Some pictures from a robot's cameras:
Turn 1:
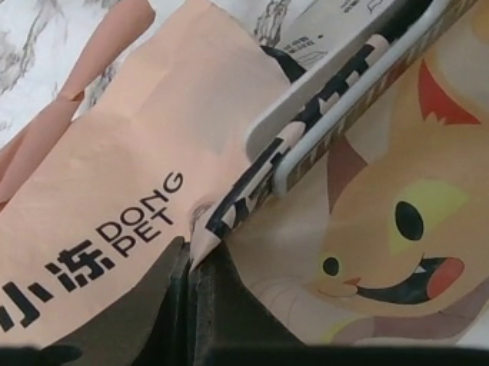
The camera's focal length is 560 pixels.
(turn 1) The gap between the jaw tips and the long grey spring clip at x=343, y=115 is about five centimetres.
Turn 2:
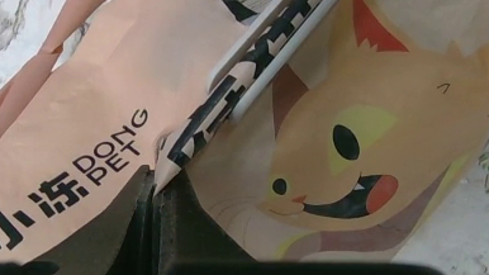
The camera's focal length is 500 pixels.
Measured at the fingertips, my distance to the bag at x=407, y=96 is eight centimetres.
